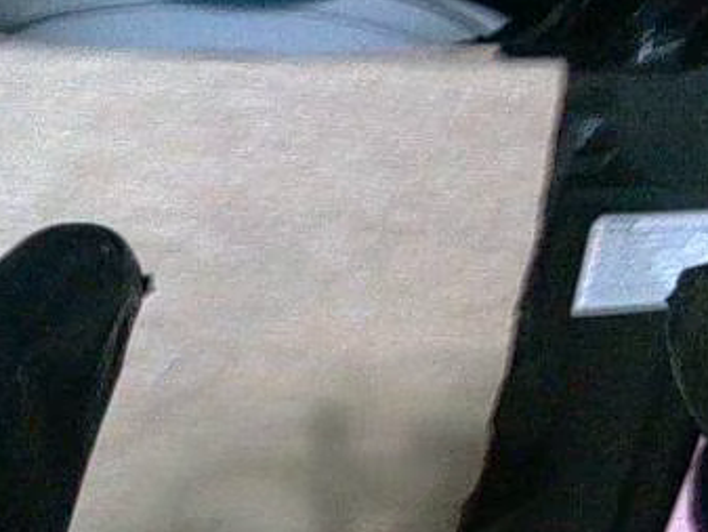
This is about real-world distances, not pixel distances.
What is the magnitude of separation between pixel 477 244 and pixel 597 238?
0.05 metres

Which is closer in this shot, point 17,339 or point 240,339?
point 17,339

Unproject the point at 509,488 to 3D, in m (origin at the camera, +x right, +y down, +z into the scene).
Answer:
(0.074, 0.106, 0.419)

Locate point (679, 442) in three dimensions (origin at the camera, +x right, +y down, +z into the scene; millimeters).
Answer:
(163, 88, 437)

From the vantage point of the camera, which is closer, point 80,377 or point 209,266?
point 80,377

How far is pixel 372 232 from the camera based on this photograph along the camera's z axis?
336 millimetres

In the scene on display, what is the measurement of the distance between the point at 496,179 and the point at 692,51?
0.11m

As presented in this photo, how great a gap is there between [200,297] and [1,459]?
273 millimetres

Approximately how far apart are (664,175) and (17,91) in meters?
0.25

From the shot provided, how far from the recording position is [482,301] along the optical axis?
14.20 inches

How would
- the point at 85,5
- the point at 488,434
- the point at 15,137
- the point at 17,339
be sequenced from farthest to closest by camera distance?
the point at 85,5 → the point at 488,434 → the point at 15,137 → the point at 17,339

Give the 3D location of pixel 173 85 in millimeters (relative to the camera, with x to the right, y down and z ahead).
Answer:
(-65, -65, 300)

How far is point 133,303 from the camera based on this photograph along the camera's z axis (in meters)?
0.10

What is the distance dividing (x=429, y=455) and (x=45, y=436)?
33.4 cm

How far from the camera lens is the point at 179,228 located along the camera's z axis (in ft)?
1.06

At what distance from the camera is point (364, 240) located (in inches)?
13.30

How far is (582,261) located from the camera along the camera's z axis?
36.0 cm

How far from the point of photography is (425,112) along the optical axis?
320 mm

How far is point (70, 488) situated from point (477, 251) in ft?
0.91

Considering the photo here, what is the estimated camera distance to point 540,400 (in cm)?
39.6

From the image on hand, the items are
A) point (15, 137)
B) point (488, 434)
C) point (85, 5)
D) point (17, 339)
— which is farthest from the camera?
point (85, 5)

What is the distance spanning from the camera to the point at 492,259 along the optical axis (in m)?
0.35

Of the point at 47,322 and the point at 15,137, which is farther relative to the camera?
the point at 15,137
